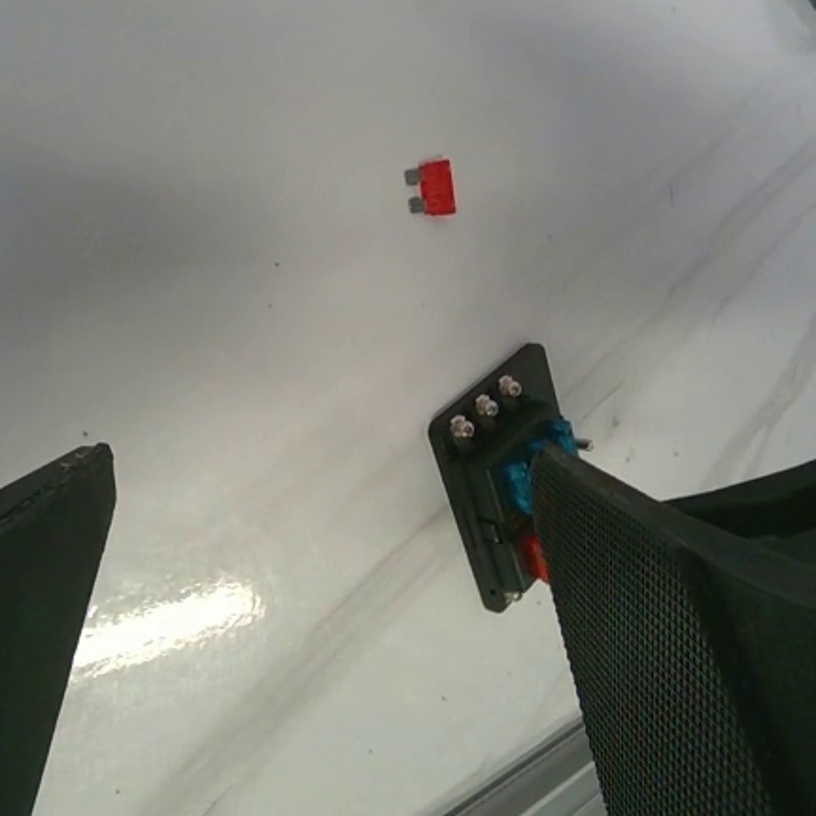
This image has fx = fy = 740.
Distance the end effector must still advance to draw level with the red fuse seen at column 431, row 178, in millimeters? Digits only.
128
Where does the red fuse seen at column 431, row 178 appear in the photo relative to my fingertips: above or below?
above
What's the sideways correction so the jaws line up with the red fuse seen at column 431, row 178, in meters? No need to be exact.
right by 0.04
